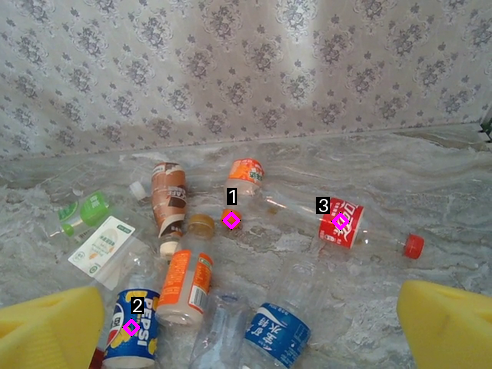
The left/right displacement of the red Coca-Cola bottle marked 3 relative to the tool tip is 124 millimetres right.
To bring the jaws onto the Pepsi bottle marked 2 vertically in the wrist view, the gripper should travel 224 millimetres down.
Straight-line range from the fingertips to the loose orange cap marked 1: 370 millimetres.
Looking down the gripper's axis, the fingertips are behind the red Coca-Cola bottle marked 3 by 269 millimetres.
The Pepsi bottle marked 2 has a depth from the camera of 345 millimetres.
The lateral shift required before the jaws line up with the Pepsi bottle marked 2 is 135 millimetres left.
